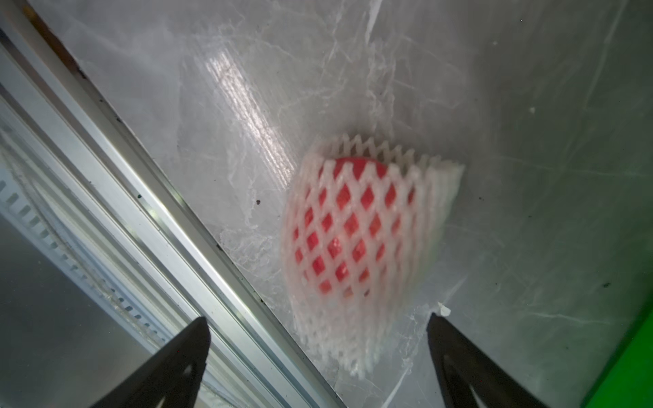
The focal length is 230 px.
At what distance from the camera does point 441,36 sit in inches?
4.24

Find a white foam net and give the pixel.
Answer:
(352, 335)

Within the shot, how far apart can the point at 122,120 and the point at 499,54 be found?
214mm

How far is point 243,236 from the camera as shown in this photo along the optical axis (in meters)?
0.17

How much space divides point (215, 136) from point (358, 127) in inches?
3.40

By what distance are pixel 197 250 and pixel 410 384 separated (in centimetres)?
21.3

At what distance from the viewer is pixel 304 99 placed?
4.95 inches

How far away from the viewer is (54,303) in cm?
22.5

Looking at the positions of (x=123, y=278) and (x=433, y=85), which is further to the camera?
(x=123, y=278)

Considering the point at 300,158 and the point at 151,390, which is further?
the point at 300,158

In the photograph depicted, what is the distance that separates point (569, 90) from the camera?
0.11m

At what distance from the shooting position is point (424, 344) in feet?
0.60

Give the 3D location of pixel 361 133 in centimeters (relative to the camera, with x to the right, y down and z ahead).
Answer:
(2.3, -3.5, 12.9)

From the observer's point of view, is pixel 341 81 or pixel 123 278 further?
pixel 123 278

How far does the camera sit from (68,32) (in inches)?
5.07

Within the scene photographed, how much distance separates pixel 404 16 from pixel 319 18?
4.0cm

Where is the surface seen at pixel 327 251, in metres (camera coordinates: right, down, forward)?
(0.004, 0.022, 0.107)

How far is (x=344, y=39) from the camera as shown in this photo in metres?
0.11
